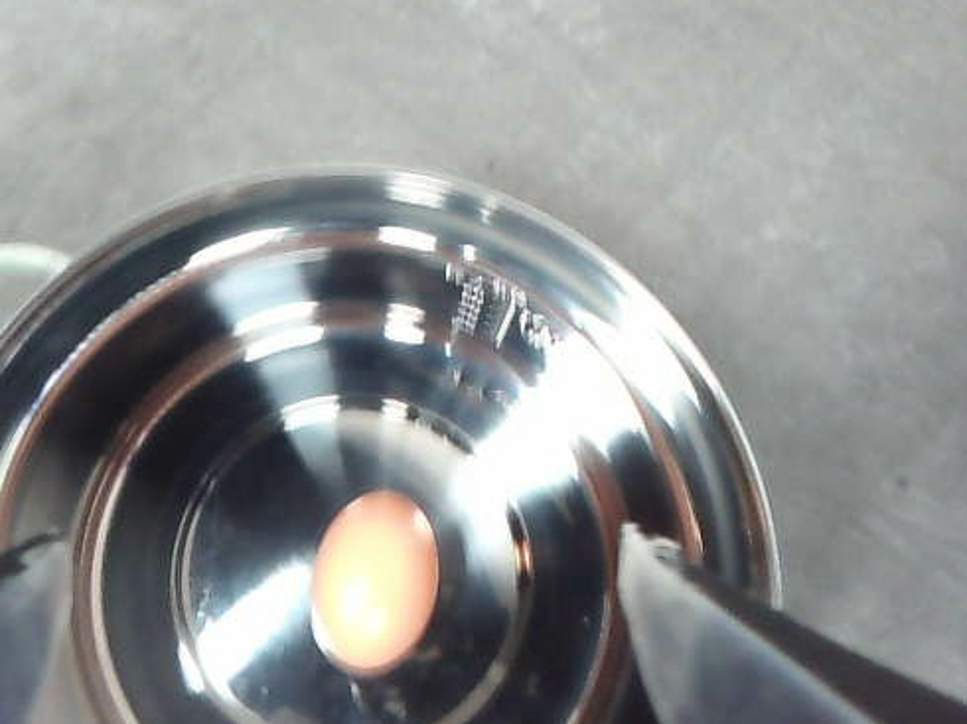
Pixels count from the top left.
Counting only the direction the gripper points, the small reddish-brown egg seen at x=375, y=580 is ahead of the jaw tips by 16 cm.
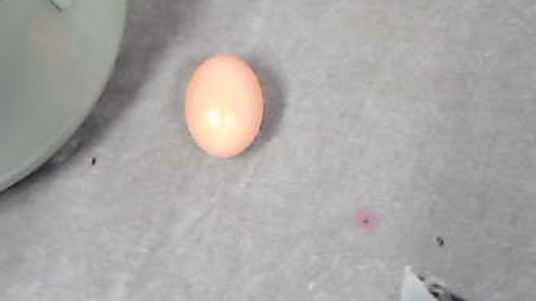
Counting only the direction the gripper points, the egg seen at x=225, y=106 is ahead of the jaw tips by 24 cm.
